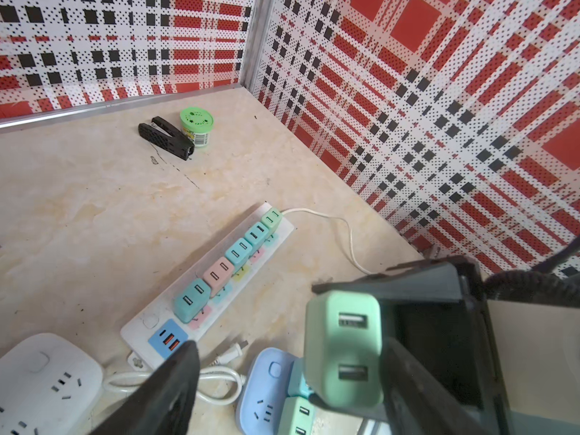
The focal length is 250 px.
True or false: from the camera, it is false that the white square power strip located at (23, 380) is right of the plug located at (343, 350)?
true
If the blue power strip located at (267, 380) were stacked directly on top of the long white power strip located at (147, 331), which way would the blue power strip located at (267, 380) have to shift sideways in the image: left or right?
left
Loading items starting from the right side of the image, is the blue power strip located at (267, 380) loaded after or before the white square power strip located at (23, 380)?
before
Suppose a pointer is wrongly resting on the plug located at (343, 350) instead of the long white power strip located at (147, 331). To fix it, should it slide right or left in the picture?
left
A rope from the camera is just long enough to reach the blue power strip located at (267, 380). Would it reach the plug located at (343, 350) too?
yes
